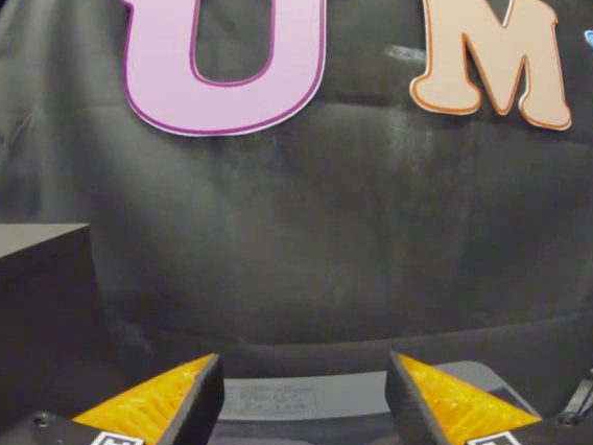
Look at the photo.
what depth is the washing machine at (308,400) at
I need it in centimeters. A rough figure will do. Format: JSON
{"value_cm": 30}
i need the depth for the black cloth wall at (350,238)
I need it in centimeters. A rough figure will do. Format: JSON
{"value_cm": 43}
what is the distance from camera to the point at (587,362) minus the distance to the point at (159,248)
I need it in centimeters. A rough figure will do. Format: JSON
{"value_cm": 13}
what depth is the point at (590,298) at
I need it in centimeters. A rough figure will do. Format: JSON
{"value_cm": 50}
How far does the point at (409,4) lie from the point of view of this shot (centimeters)? A rough figure will do. Format: JSON
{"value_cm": 34}
How far does the camera sit from the point at (436,169) (centimeters)? A rough figure will do. Format: JSON
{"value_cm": 41}
